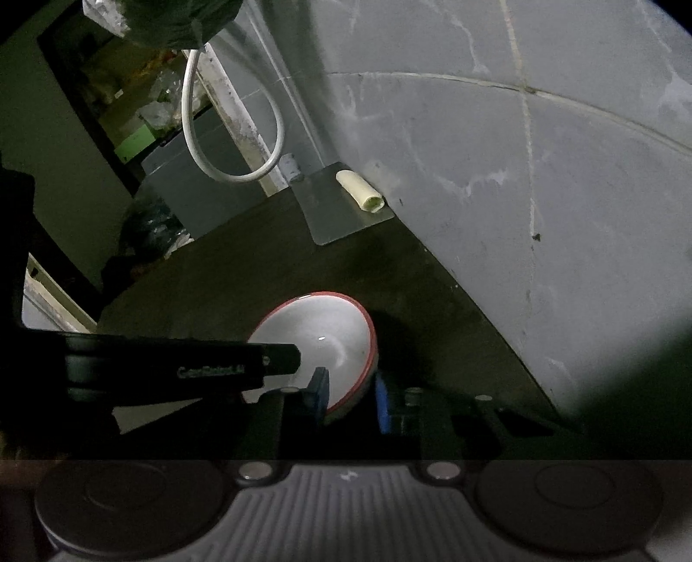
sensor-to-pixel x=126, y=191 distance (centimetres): 153.8
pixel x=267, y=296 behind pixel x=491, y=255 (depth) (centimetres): 13.1
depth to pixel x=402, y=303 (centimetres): 22.4
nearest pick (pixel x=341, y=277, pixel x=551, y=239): pixel x=551, y=239
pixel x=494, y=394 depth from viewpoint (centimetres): 15.8
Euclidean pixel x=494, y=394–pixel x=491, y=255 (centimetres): 7.5
